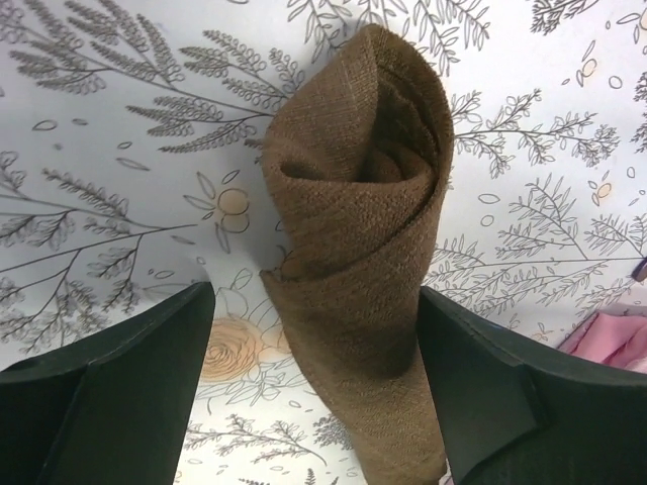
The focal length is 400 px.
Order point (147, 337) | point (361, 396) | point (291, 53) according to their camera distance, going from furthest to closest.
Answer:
1. point (361, 396)
2. point (291, 53)
3. point (147, 337)

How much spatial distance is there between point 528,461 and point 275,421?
0.527 ft

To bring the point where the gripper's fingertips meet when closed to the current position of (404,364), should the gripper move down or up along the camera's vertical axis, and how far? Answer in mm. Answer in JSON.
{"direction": "down", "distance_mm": 23}

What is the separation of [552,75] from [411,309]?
102mm

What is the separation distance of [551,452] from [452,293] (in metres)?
0.132

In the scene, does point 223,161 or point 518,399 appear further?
point 223,161

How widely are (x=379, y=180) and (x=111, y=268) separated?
0.096 metres

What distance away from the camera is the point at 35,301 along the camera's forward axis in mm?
136

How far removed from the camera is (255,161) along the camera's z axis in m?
0.130

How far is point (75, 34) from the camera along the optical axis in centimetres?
10.0

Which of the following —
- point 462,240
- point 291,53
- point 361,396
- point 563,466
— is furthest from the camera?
point 462,240

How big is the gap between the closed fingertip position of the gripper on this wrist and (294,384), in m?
0.071

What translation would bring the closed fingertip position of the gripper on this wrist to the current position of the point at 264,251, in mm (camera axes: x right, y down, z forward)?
(-18, -16, 1)

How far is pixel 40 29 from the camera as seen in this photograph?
9.7 centimetres

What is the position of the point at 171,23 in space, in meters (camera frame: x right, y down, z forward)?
(-0.038, -0.059, 0.104)

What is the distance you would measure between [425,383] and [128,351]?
106mm

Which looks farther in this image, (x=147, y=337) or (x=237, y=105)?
(x=237, y=105)

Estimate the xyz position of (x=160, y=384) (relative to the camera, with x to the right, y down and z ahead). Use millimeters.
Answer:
(-40, 36, 102)

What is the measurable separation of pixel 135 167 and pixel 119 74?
0.088ft

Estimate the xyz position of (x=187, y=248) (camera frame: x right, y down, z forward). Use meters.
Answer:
(-0.046, 0.001, 0.141)

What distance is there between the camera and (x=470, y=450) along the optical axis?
0.096 m

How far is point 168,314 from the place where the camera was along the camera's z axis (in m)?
0.109

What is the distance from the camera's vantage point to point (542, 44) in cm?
13.6

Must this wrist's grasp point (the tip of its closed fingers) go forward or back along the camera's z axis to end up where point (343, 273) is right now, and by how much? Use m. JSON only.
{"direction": "back", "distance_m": 0.038}

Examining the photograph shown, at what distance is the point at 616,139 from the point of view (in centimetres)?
16.9

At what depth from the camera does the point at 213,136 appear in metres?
0.123
